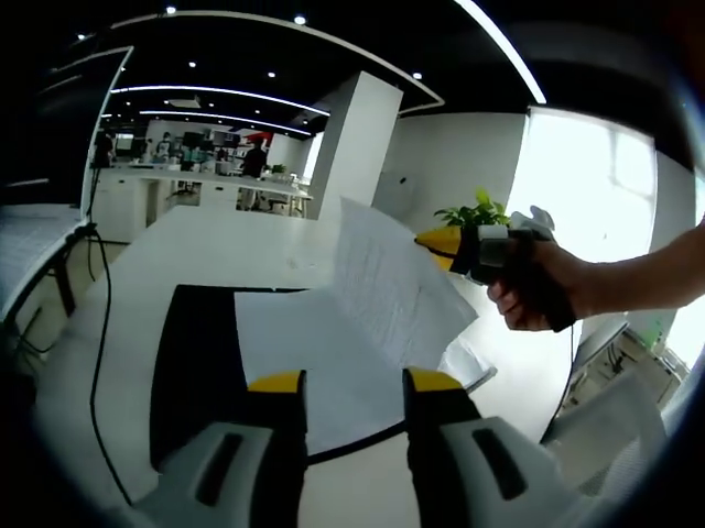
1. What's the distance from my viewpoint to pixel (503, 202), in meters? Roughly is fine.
2.23 meters
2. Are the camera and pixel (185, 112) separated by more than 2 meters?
yes
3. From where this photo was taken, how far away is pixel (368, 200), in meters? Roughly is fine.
3.17 meters
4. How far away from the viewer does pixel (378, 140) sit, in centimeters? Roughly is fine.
282 centimeters
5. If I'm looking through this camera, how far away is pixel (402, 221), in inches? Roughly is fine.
140 inches
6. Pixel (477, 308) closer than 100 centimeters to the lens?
yes
